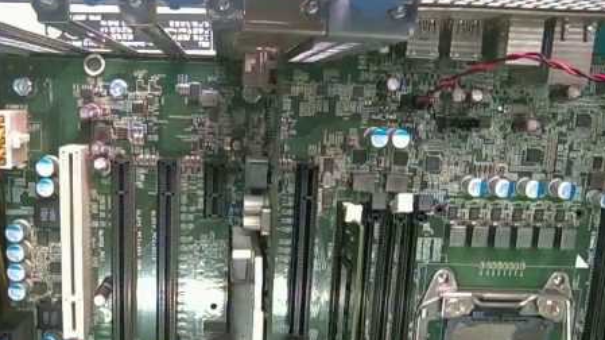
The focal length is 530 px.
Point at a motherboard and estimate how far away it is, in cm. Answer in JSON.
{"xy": [383, 216], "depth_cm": 23.8}
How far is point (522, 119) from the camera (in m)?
0.236
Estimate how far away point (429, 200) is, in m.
0.225
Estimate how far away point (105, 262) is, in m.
0.244
